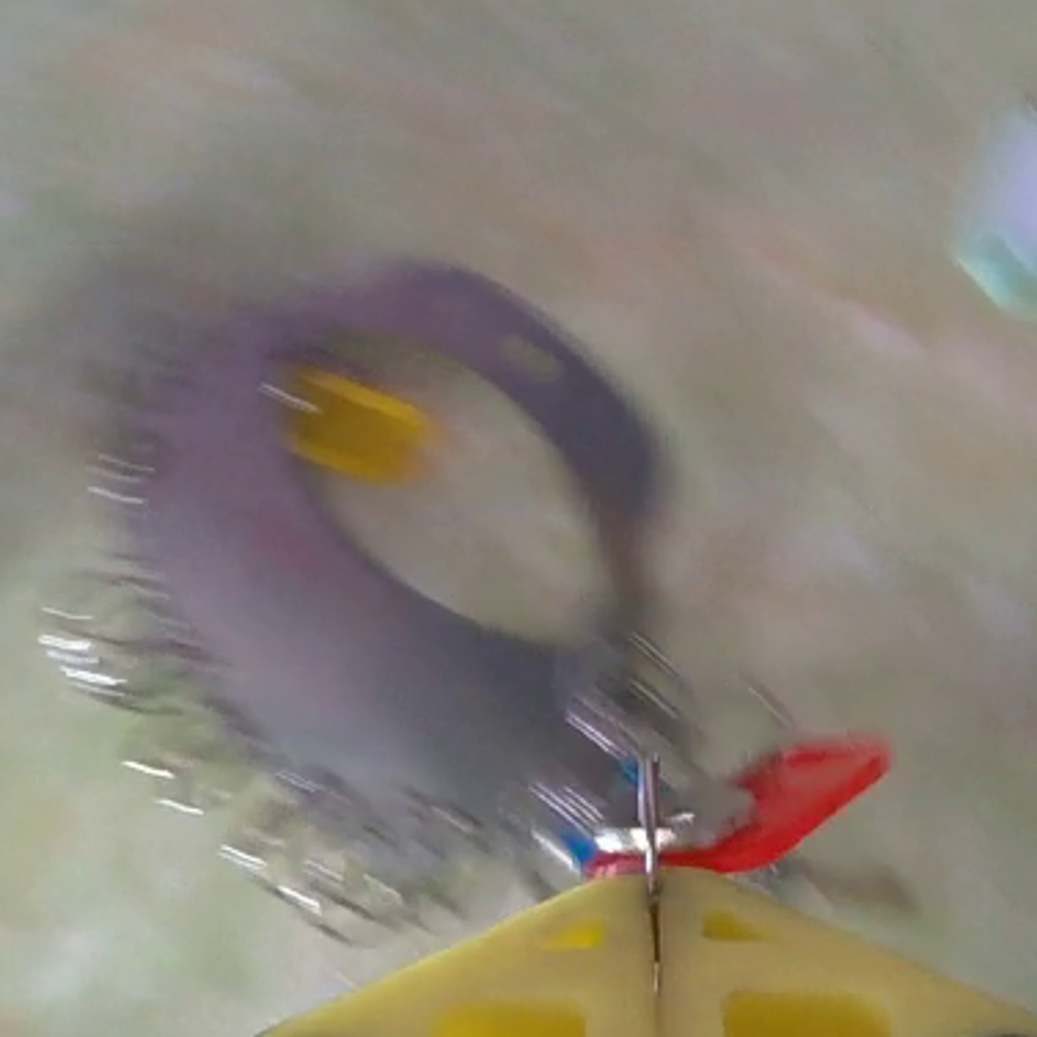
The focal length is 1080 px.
Seen from the camera, which is farther off, the yellow key near x=358, y=422 or the red key near x=793, y=793?
The yellow key.

